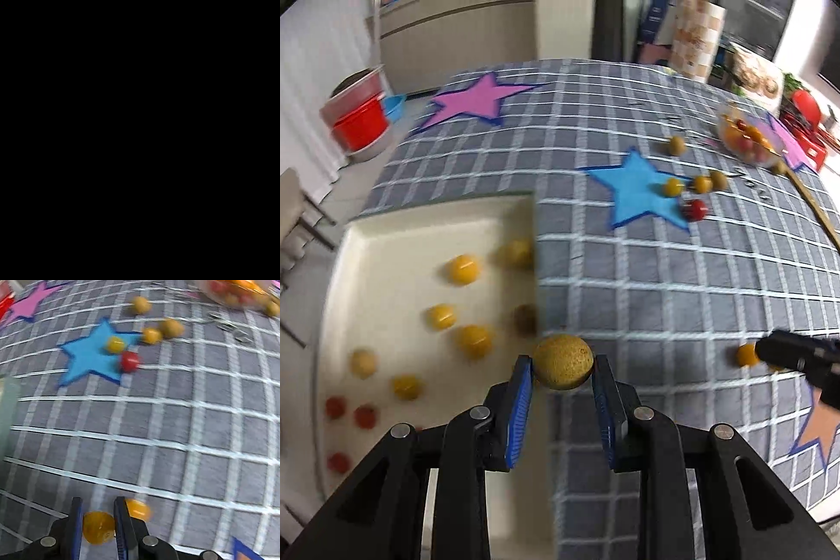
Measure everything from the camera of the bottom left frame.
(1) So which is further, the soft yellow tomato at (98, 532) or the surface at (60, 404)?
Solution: The surface at (60, 404) lies farther out.
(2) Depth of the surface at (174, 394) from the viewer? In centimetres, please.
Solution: Depth: 19.5 centimetres.
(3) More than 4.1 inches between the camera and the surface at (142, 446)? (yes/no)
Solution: yes
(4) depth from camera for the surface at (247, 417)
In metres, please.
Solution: 0.171 metres.
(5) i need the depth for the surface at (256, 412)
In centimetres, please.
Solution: 17.1 centimetres from the camera.
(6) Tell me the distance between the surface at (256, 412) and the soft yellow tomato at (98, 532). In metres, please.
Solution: Roughly 0.172 metres in a straight line.
